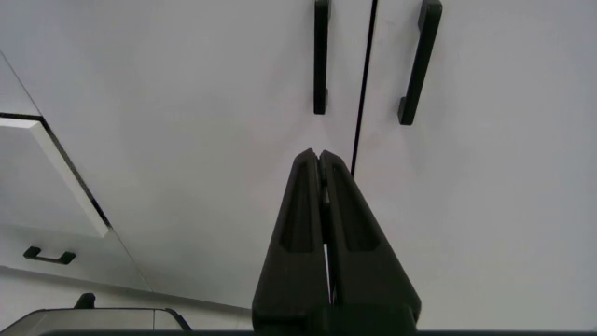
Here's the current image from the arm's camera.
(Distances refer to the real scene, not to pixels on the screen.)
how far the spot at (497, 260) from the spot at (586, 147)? 0.192 m
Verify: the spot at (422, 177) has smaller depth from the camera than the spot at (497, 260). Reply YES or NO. YES
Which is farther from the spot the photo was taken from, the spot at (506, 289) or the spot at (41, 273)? The spot at (41, 273)
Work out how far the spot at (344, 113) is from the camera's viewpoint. 0.313 m
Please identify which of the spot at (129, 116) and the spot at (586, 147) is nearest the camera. The spot at (586, 147)
